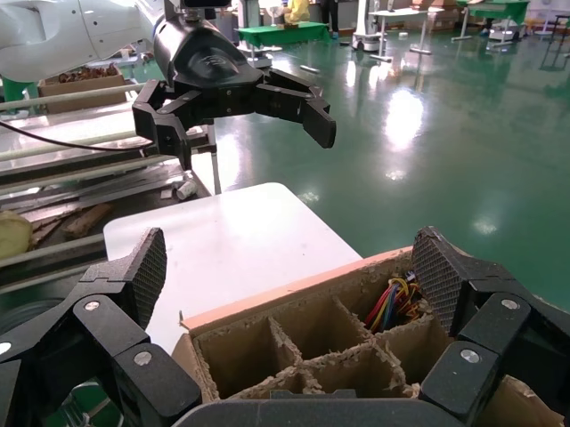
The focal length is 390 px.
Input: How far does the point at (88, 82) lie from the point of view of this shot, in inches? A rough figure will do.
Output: It's 73 inches away.
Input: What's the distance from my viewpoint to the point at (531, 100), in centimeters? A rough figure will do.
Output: Its depth is about 434 centimeters.
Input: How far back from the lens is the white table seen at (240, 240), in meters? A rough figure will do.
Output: I'd estimate 1.04 meters.
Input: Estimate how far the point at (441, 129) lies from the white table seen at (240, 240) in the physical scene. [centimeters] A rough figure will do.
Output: Roughly 319 centimeters in a straight line.
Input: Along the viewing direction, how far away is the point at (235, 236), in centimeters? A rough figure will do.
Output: Somewhere near 106 centimeters.
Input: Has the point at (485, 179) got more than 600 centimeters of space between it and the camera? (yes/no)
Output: No
